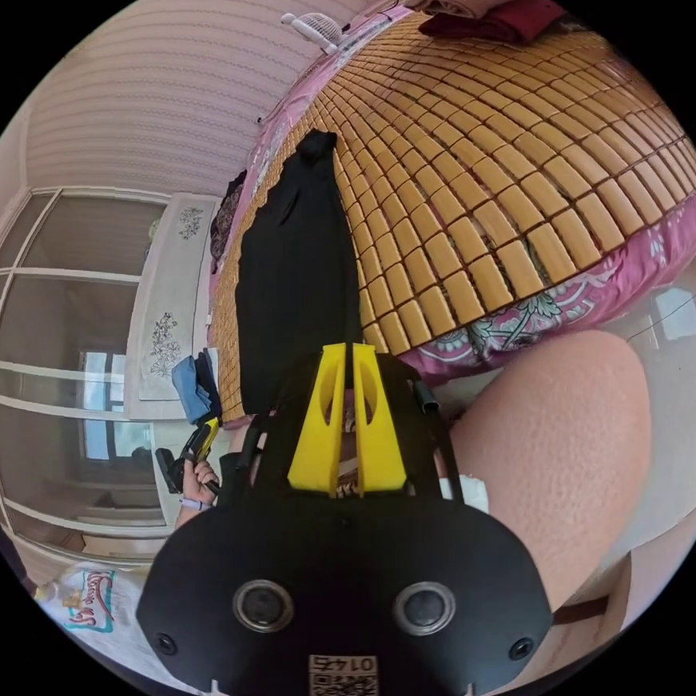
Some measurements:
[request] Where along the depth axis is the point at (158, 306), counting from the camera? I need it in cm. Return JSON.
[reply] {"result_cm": 101.0}
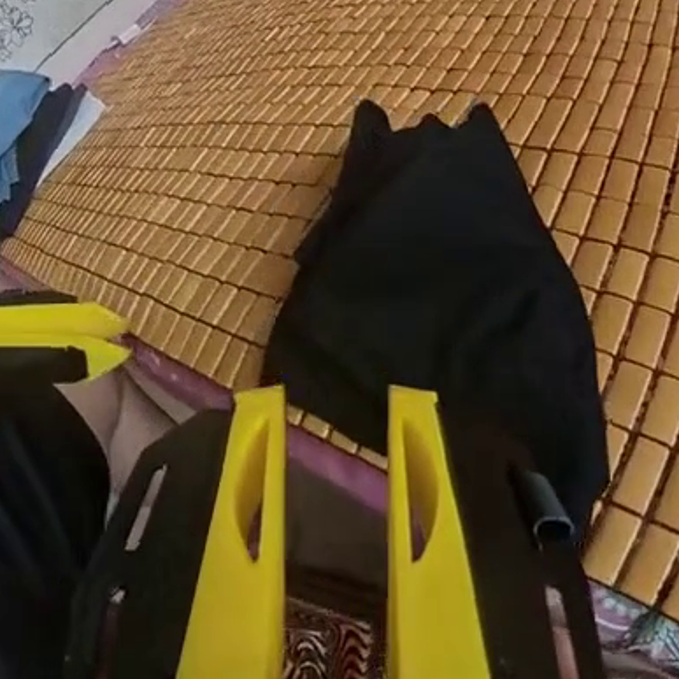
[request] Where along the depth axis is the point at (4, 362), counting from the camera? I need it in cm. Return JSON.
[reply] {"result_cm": 20.9}
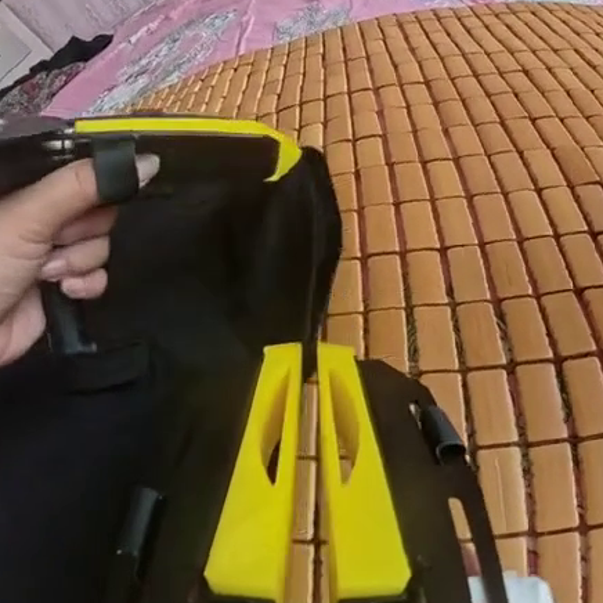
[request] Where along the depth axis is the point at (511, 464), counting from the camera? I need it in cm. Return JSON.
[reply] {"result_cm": 12.9}
